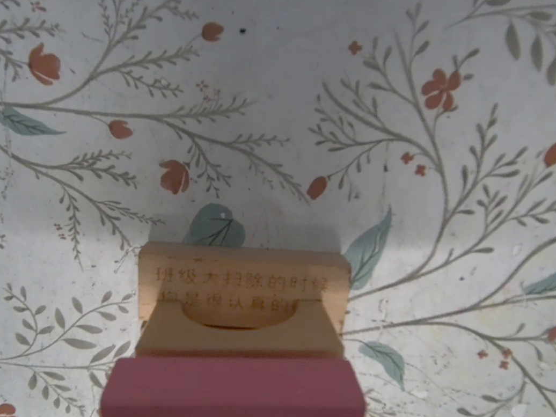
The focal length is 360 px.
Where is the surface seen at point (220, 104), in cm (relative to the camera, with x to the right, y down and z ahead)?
(-2.1, -3.4, 12.8)

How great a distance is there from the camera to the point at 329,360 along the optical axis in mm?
88

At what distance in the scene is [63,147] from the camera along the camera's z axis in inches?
4.90

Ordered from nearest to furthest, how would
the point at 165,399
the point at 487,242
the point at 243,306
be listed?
the point at 165,399 < the point at 243,306 < the point at 487,242

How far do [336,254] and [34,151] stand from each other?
0.117 metres

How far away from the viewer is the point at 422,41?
0.131 meters

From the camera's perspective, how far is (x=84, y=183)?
0.418ft

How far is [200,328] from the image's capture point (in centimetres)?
10.5

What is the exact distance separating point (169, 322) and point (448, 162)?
111mm

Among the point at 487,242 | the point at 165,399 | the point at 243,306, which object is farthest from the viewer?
the point at 487,242

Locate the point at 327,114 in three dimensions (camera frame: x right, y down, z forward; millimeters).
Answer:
(16, -30, 132)

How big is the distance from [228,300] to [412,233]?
0.242 ft

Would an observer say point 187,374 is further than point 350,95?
No

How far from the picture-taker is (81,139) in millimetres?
125

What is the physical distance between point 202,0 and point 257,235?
0.253 ft

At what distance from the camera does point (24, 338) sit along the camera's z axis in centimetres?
13.6

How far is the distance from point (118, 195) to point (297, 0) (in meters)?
0.088

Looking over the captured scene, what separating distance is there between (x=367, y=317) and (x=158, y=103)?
0.364ft

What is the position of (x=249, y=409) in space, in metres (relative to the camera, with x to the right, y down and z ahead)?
(-0.006, 0.041, 0.076)

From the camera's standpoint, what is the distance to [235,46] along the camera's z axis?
125 mm

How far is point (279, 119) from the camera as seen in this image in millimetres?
131

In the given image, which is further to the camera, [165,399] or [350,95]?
[350,95]

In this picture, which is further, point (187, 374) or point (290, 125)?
point (290, 125)
